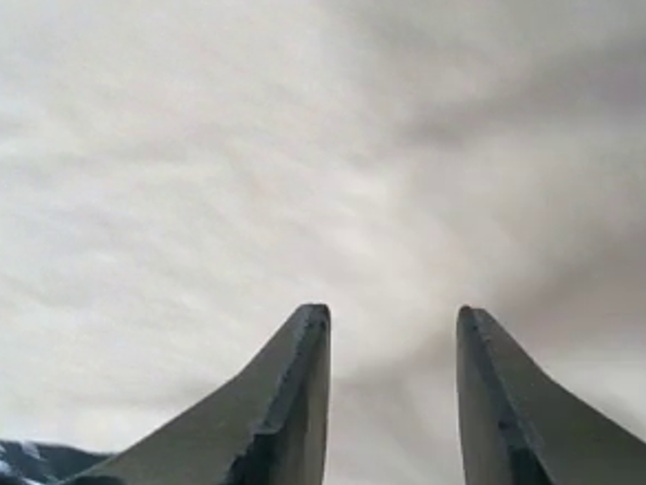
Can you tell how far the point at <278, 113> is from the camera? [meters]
0.217
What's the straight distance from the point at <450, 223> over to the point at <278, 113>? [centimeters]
5.1
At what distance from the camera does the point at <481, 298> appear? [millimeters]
218
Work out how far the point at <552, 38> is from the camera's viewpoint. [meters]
0.181
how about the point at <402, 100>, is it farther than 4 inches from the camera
yep
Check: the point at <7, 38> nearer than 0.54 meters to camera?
yep
